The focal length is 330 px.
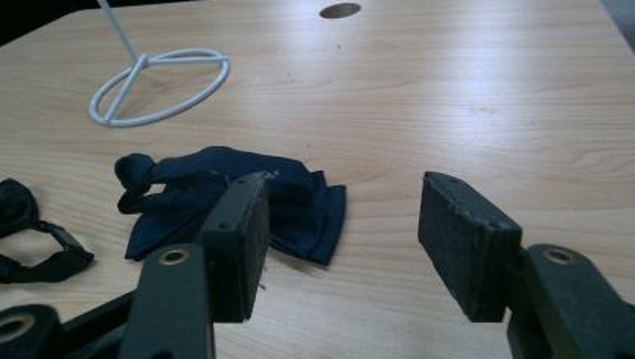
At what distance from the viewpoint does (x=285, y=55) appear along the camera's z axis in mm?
327

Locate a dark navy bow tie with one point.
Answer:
(296, 212)

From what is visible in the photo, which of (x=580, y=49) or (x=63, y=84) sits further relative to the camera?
(x=63, y=84)

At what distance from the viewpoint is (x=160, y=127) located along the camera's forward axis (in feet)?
0.89

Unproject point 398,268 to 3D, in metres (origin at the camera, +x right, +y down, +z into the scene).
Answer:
(0.037, 0.040, 0.150)

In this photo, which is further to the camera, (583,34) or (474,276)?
(583,34)

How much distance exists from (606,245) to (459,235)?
0.11m

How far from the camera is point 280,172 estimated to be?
6.43 inches

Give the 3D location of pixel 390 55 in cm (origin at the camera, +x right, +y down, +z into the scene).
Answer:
(6.4, -10.9, 29.0)

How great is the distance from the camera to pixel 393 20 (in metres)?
0.34

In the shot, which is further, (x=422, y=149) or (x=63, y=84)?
(x=63, y=84)

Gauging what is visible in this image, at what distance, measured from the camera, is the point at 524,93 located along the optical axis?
0.727 feet

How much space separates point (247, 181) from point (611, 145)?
19.9 centimetres

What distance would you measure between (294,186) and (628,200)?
158 millimetres

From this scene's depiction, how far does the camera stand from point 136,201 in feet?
0.60

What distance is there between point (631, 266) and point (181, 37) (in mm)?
462

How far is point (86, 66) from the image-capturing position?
1.314 ft

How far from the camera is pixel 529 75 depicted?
23.5cm
